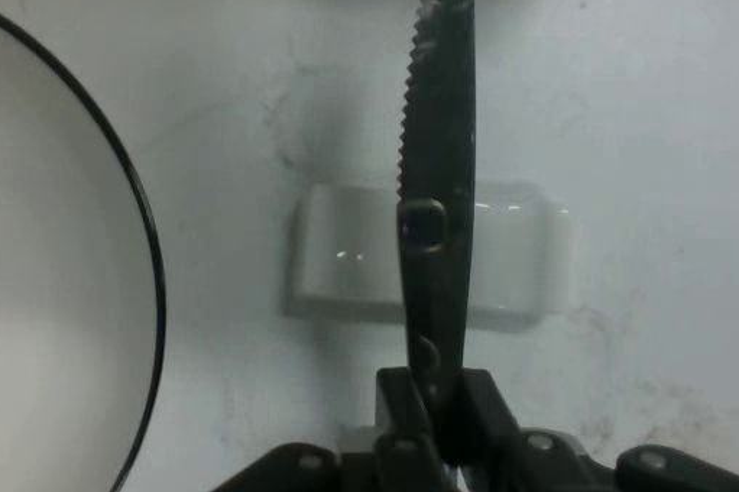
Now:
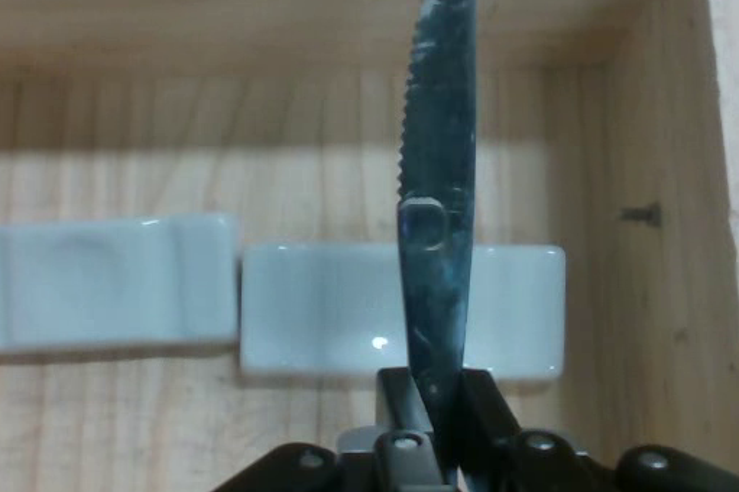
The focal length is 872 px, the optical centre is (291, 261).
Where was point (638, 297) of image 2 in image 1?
out of view
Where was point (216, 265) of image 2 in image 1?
out of view
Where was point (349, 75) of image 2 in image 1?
out of view
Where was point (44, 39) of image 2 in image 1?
out of view
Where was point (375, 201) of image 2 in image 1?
out of view
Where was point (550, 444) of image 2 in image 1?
on the gripper
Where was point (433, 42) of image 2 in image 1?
moved
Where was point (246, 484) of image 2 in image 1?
on the gripper
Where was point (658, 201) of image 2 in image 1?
out of view
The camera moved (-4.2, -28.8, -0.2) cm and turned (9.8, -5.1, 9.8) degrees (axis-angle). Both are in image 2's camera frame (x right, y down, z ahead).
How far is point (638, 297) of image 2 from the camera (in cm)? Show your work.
In image 1: out of view, so can't triangulate
Depth by eye ~ 28.8 cm
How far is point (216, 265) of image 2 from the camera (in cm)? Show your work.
In image 1: out of view, so can't triangulate
Depth by eye ~ 30.0 cm
